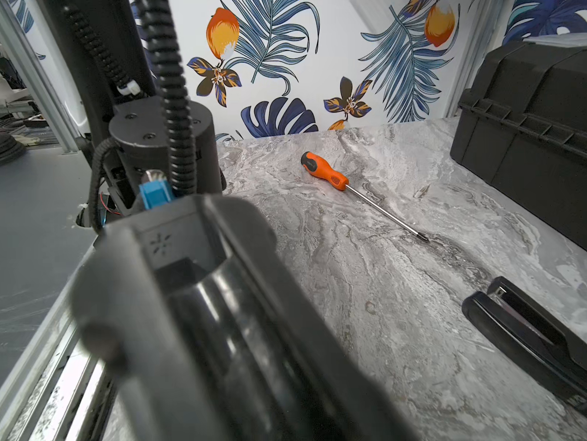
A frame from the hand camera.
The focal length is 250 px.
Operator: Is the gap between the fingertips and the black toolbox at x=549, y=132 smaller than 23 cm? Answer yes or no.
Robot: No.
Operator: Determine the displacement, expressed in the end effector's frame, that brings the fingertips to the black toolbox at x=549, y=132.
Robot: 34.7 cm right, then 3.6 cm up, then 26.8 cm forward.
